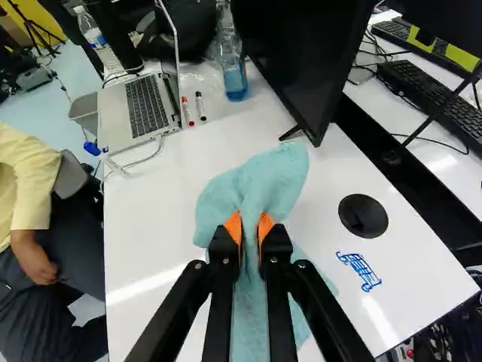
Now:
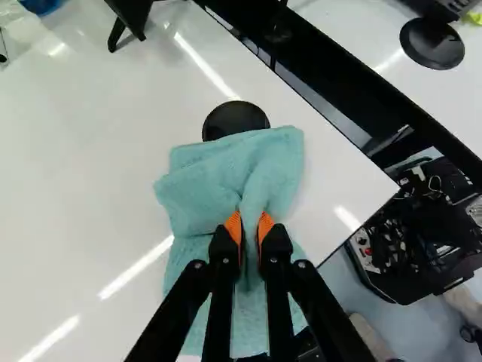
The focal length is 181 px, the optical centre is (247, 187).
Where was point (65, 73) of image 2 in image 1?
[246, 143]
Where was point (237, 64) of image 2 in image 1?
[364, 171]
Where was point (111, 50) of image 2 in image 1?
[281, 140]
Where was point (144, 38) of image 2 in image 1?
[318, 146]
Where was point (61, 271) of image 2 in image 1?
hidden
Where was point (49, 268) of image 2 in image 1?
hidden
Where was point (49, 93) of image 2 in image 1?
[234, 151]
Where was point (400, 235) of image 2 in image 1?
[446, 343]
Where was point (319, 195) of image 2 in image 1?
[422, 277]
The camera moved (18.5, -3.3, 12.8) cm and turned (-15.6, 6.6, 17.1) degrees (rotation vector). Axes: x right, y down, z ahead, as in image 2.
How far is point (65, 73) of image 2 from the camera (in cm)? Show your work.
In image 1: (246, 143)
Lens distortion: too large to triangulate
Depth ≈ 27.3 cm
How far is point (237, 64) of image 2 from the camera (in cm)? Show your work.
In image 1: (364, 171)
Lens distortion: small
Without the rotation = (364, 171) rotated by (15.6, -6.6, -17.1) degrees = (328, 90)
Parallax in x = 328 − 237 = 91 px
Pixels from centre = 328 − 247 = 81 px
Depth = (focal length × move right − pixels from centre × move ahead) ÷ parallax = (181 × 18.5 − 81 × 12.8) ÷ 91 = (3348.5 − 1036.8) ÷ 91 = 2311.7 ÷ 91 = 25.4 cm
